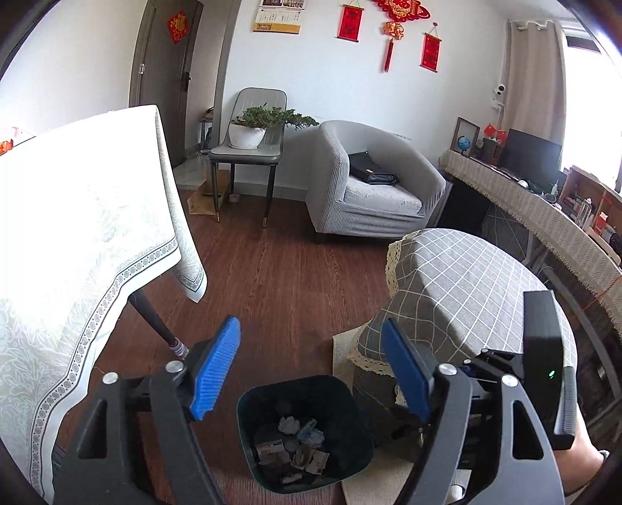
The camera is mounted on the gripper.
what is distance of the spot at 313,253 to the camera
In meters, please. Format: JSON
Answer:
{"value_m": 1.271}
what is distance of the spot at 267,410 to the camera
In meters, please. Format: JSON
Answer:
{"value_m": 0.485}
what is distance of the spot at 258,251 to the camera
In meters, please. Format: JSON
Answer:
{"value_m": 1.208}
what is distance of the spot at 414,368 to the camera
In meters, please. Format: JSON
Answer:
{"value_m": 0.080}
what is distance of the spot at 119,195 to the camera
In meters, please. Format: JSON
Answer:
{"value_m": 0.247}
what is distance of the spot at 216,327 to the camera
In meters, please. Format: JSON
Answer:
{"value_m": 0.801}
